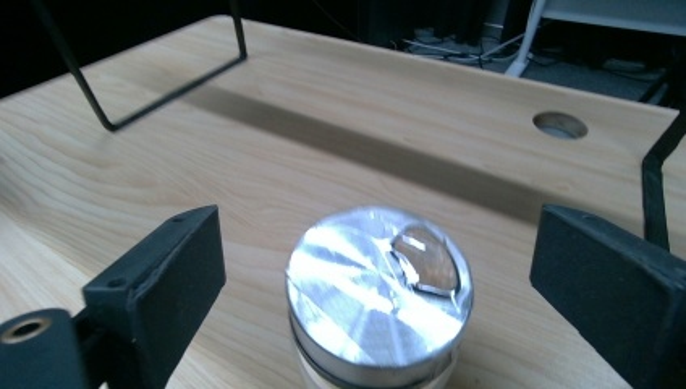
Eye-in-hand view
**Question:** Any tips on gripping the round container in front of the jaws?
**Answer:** Center the jaws around its sides and close gently so it doesn't slip or tip.

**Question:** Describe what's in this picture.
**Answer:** Two dark gripper jaws are on either side of a round container with a shiny silver top on a light wood-grain table, with black metal frames and some cables further back.

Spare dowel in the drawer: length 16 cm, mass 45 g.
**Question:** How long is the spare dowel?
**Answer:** 16 cm

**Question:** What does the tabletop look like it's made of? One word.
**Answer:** Wood

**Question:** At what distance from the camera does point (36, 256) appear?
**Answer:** 237 mm.

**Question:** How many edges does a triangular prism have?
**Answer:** 9 edges

